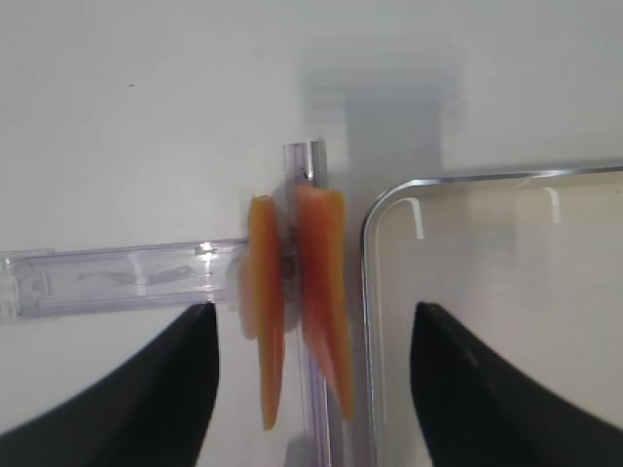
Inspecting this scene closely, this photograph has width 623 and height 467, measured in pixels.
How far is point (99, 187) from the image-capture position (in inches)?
10.04

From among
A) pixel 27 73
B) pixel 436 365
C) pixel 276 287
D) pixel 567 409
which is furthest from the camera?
pixel 27 73

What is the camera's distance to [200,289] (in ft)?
0.862

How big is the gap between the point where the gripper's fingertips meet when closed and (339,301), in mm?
51

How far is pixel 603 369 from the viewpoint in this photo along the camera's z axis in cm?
27.4

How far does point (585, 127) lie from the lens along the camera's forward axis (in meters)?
0.256

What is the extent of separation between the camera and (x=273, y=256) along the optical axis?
0.683 ft

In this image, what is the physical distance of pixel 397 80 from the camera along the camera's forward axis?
0.252 meters

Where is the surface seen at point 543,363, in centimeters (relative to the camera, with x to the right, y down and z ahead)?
(13.1, 8.6, 27.4)

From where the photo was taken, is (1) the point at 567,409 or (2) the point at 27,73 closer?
(1) the point at 567,409

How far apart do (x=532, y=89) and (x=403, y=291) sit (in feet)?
0.420

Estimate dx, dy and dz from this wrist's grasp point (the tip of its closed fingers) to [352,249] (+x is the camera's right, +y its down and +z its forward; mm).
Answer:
(21, -7, 140)

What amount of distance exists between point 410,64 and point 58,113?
0.185 meters

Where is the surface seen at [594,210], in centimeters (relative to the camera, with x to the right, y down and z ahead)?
(15.5, -0.1, 26.4)

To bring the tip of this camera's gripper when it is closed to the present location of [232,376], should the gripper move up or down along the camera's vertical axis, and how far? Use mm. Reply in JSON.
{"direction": "down", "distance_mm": 64}

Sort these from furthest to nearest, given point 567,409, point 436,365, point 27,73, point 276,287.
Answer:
point 27,73, point 276,287, point 436,365, point 567,409

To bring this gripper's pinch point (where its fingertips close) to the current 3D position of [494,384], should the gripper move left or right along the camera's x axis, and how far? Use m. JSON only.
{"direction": "right", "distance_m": 0.029}

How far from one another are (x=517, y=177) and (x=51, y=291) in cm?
25.2

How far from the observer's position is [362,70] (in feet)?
0.823

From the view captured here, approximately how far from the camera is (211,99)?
251mm

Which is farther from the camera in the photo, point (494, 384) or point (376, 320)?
point (376, 320)

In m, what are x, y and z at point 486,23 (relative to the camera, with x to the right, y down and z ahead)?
(0.090, -0.098, 0.249)

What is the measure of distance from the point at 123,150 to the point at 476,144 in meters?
0.188

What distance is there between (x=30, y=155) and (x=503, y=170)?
251 millimetres

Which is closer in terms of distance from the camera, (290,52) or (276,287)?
(276,287)

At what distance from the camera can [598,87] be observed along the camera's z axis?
0.831 feet

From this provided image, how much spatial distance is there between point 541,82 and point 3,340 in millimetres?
321
